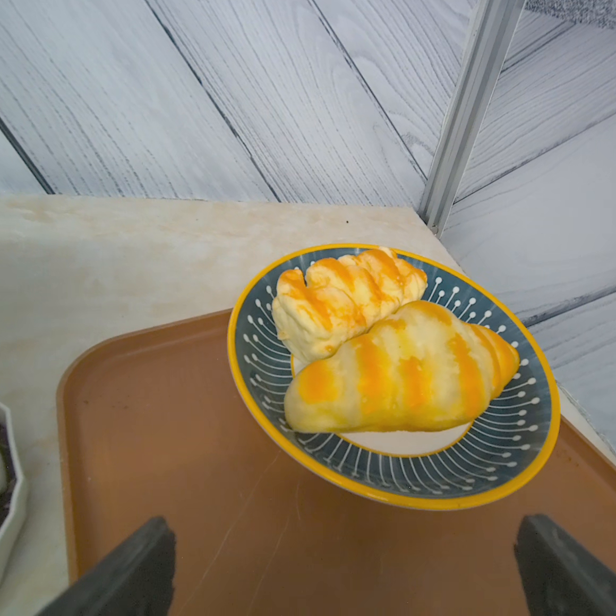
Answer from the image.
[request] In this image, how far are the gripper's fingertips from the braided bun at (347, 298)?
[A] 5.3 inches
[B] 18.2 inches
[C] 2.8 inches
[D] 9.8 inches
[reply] A
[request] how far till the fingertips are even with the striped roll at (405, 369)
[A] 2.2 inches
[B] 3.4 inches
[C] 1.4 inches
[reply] B
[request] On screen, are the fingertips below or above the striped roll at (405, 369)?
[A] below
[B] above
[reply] A
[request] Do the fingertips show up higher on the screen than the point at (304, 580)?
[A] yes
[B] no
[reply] A
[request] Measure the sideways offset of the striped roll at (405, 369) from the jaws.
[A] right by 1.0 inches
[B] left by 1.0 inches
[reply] A
